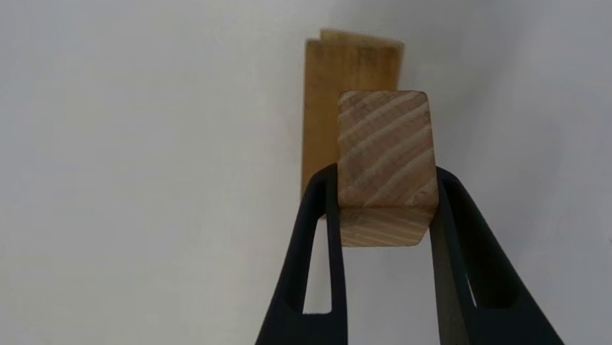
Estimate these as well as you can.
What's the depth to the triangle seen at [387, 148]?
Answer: 10.8cm
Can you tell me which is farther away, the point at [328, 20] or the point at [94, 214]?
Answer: the point at [94, 214]
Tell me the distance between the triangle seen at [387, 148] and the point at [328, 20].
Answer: 8.2cm
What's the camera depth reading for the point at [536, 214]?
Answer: 18.6cm
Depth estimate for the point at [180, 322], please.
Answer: 22.5cm
